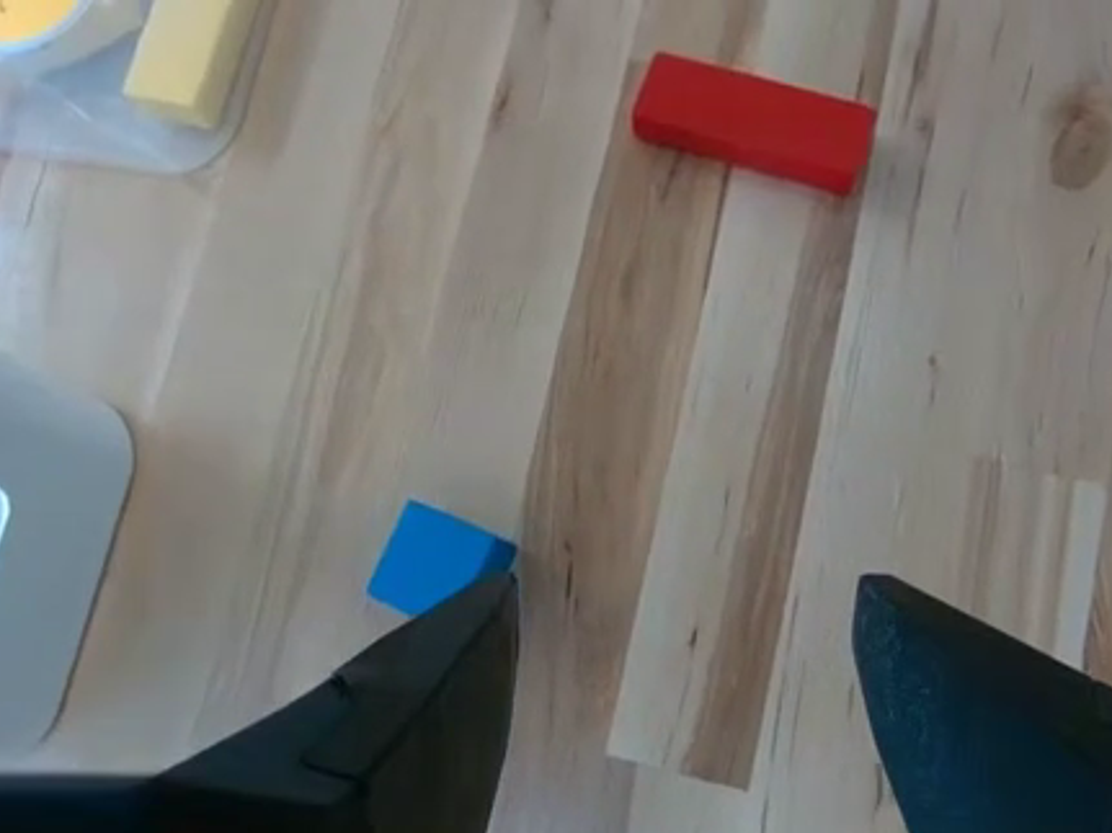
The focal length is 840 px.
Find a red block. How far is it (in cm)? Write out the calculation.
Pixel: (726, 114)
Edge pixels: (641, 91), (868, 154)
Size in the image = sqrt((868 - 641)**2 + (154 - 91)**2) = 236 px
Physical size ~ 7.7 cm
Depth = focal length * physical size / size in the image = 840 * 7.7 / 236 = 27.4 cm
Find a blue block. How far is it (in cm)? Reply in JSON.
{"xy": [445, 553], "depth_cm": 24.1}
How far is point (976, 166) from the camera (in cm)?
27.5
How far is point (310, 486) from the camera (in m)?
0.280
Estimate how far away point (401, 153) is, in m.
0.296
